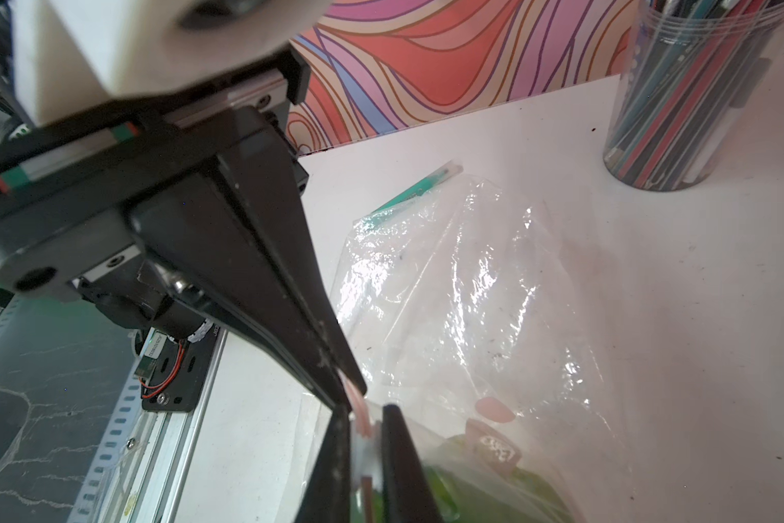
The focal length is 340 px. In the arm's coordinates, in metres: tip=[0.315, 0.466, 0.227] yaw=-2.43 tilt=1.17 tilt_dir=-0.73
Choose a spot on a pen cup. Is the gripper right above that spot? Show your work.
Pen cup: at (697, 65)
Where the gripper would land: (447, 492)
Error right in the picture ~ 0.215 m
Error up in the picture ~ 0.213 m
Picture right, in the arm's axes = (cos(yaw), sin(yaw)) = (cos(-2.43), sin(-2.43)) = (-0.757, -0.653)
Picture up, in the arm's axes = (-sin(yaw), cos(yaw)) = (0.653, -0.757)
Move = error right * picture right + error up * picture up = 0.215 * (-0.757, -0.653) + 0.213 * (0.653, -0.757) = (-0.024, -0.302) m
New position = tip + move = (0.315, 0.466) + (-0.024, -0.302) = (0.291, 0.164) m
Distance to move = sqrt((-0.024)**2 + (-0.302)**2) = 0.303 m
Lined up (within 0.02 m)? 0.303 >= 0.02, so no
